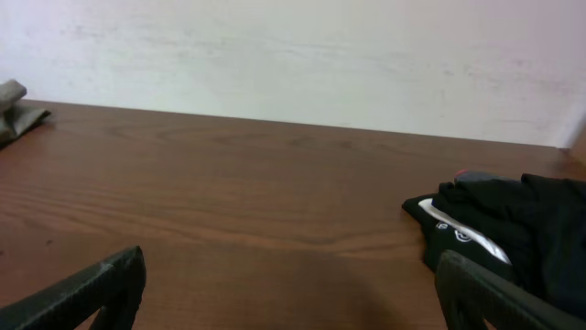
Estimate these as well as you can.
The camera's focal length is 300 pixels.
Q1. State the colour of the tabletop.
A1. Brown

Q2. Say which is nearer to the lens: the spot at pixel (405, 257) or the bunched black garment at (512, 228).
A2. The bunched black garment at (512, 228).

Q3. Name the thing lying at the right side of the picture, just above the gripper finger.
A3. Bunched dark fabric with a white stripe

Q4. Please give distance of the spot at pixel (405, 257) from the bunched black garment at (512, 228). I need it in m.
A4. 0.106 metres.

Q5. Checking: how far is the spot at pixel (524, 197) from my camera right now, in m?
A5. 0.306 metres.

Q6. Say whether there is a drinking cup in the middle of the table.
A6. No, the middle of the table is bare.

